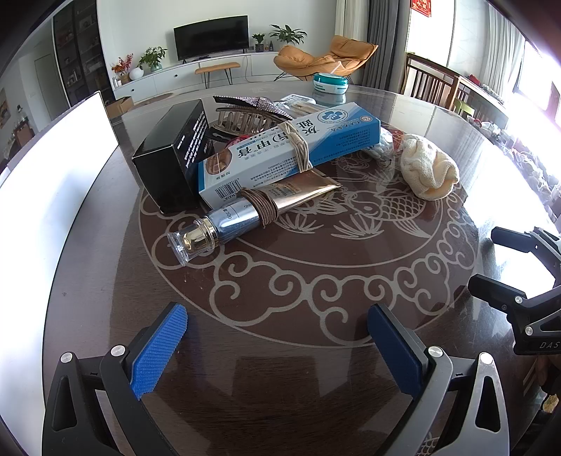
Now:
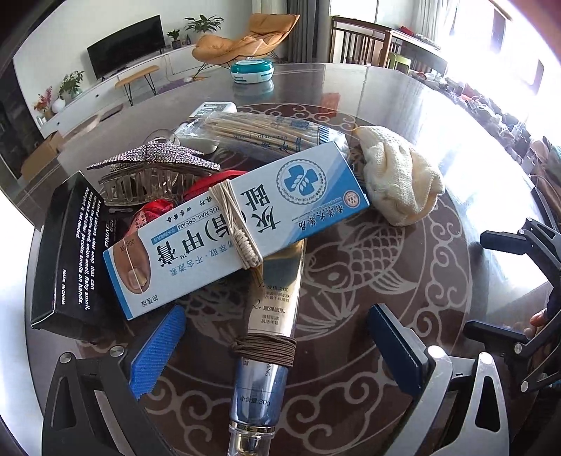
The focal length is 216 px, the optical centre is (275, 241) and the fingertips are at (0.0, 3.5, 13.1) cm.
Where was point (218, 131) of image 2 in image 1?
[302, 111]
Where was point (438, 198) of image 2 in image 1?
[455, 189]
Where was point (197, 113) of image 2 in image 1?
[286, 99]
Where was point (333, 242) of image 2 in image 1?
[371, 191]
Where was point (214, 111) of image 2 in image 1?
[300, 100]
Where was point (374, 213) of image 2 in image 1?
[404, 186]
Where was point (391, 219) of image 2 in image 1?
[415, 188]
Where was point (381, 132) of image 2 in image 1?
[418, 136]
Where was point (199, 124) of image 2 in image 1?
[288, 104]
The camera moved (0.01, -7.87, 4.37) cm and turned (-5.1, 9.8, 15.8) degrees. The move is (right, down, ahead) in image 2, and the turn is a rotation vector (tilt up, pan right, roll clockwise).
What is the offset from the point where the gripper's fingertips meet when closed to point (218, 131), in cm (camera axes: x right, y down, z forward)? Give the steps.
Match in image 1: (302, 111)
Lens distortion: too large to triangulate
Depth ≈ 17.3 cm
Right of the camera ≈ -5.1 cm
Down from the camera ≈ -10.0 cm
Offset = (right, down, depth) - fingertips = (-5.1, -10.0, 17.3) - (0.0, 3.5, 13.1) = (-5.1, -13.5, 4.2) cm
Would the fingertips close on that exact spot? no
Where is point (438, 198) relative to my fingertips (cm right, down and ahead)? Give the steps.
Match in image 1: (455, 189)
Lens distortion: too large to triangulate
Depth ≈ 16.0 cm
Right of the camera ≈ 15.6 cm
Down from the camera ≈ -4.1 cm
Offset = (right, down, depth) - fingertips = (15.6, -4.1, 16.0) - (0.0, 3.5, 13.1) = (15.6, -7.6, 2.9) cm
Would the fingertips close on that exact spot? no
